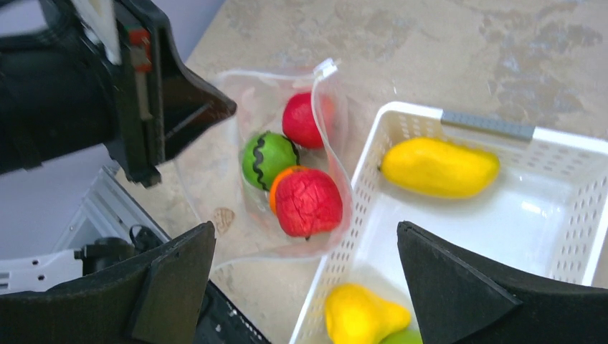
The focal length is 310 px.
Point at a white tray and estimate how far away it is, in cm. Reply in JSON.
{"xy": [533, 223], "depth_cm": 32.4}
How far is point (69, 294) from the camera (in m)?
0.065
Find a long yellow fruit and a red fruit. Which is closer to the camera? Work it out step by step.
Long yellow fruit: pixel (437, 168), depth ≈ 32.7 cm
Red fruit: pixel (309, 201), depth ≈ 28.3 cm
Comparison: 28.3 < 32.7
Closer: red fruit
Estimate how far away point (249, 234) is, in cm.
46.5
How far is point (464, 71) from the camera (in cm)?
39.7
